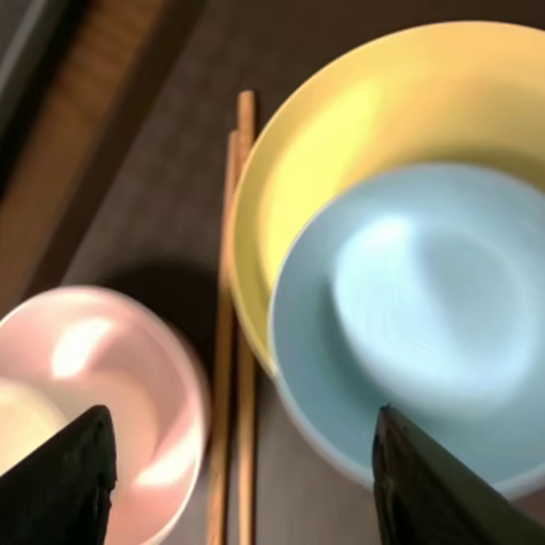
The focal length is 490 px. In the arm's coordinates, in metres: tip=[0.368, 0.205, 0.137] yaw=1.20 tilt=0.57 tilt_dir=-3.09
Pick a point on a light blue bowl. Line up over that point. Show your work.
Light blue bowl: pixel (445, 311)
Going straight down, the gripper lands at: (306, 380)
Error right in the image ≈ 0.057 m
Error up in the image ≈ 0.027 m
Image right, in the arm's axes = (cos(yaw), sin(yaw)) = (cos(1.20), sin(1.20)) = (0.362, 0.932)
Image up, in the arm's axes = (-sin(yaw), cos(yaw)) = (-0.932, 0.362)
Move = error right * image right + error up * image up = 0.057 * (0.362, 0.932) + 0.027 * (-0.932, 0.362) = (-0.005, 0.063) m
Target = tip + move = (0.368, 0.205) + (-0.005, 0.063) = (0.363, 0.268) m
Length of the move = sqrt((-0.005)^2 + 0.063^2) = 0.063 m
Lined up before moving (within 0.02 m)? 0.063 >= 0.02, so no
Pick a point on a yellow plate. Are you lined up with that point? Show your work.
Yellow plate: pixel (486, 93)
Going straight down, the gripper lands at: (306, 380)
Error right in the image ≈ 0.075 m
Error up in the image ≈ 0.121 m
Image right, in the arm's axes = (cos(yaw), sin(yaw)) = (cos(1.20), sin(1.20)) = (0.362, 0.932)
Image up, in the arm's axes = (-sin(yaw), cos(yaw)) = (-0.932, 0.362)
Move = error right * image right + error up * image up = 0.075 * (0.362, 0.932) + 0.121 * (-0.932, 0.362) = (-0.086, 0.114) m
Target = tip + move = (0.368, 0.205) + (-0.086, 0.114) = (0.282, 0.319) m
Length of the move = sqrt((-0.086)^2 + 0.114^2) = 0.143 m
Lined up (within 0.02 m)? 0.143 >= 0.02, so no
